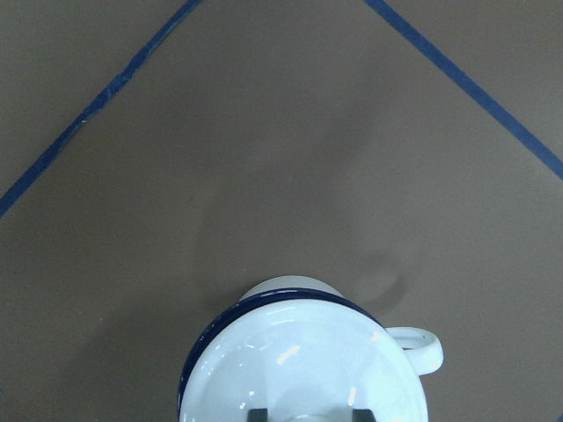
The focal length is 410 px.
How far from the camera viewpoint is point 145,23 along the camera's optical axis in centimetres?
29.3

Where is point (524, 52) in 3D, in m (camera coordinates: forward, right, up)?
(0.288, 0.171, 0.114)

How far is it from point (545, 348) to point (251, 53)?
29.2cm

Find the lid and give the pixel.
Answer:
[300,361]

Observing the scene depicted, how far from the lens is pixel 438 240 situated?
0.935 ft

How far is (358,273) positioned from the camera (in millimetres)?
285

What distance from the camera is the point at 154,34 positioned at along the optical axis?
11.51 inches

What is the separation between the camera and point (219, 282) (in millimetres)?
286

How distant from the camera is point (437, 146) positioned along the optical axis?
0.940ft

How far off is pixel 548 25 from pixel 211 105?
0.806ft

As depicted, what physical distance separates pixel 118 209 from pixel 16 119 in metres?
0.100

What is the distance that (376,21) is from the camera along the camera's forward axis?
0.290 metres

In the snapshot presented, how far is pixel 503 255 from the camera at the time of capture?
0.932 feet

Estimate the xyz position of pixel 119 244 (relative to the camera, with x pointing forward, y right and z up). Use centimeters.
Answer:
(28.8, -11.5, -2.2)

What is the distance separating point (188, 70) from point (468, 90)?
0.198 meters
